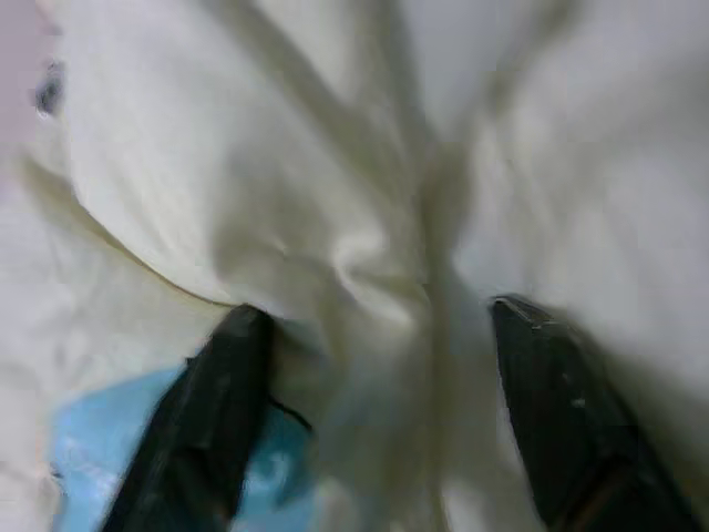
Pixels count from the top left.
**From the camera, how far is the point at (428, 103)? No need to be exact.**
The camera sees the point at (428, 103) at a depth of 9cm.

**Does the gap between the lens and the point at (180, 52) exceed 4cm?**
Yes.

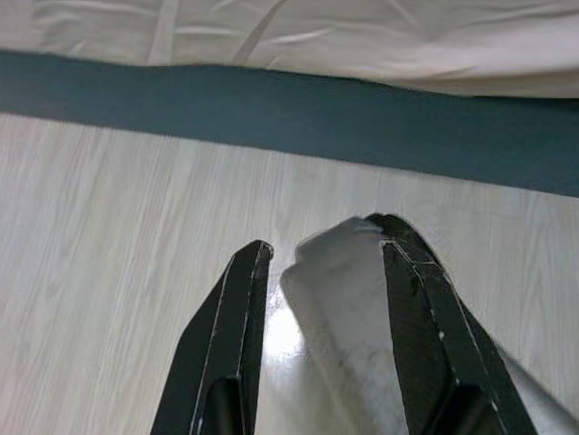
**From the camera, how far is the point at (122, 192)? No need to be exact.**
The camera sees the point at (122, 192) at a depth of 57cm.

**Does the gap between the lens and the point at (20, 419) exceed 36cm?**
Yes.

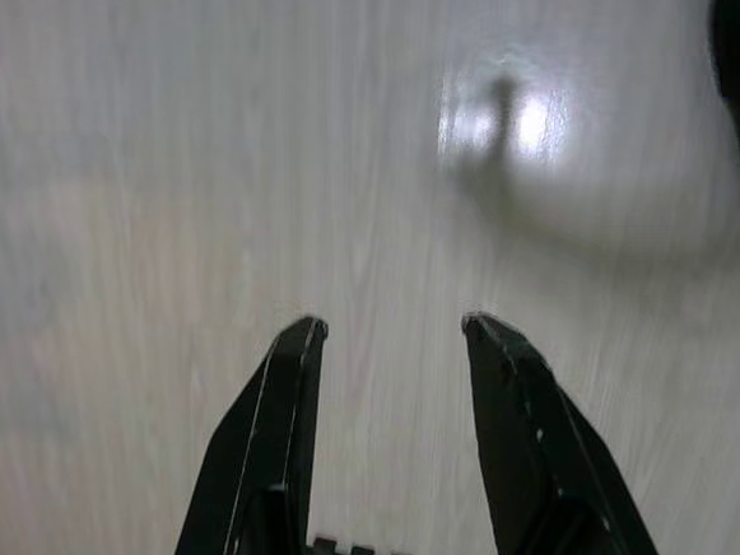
**From the camera, how far is the point at (306, 371)? No need to be exact.**
The camera sees the point at (306, 371) at a depth of 8cm.

**Does the gap between the lens and the point at (526, 379) exceed 3.5cm?**
Yes.

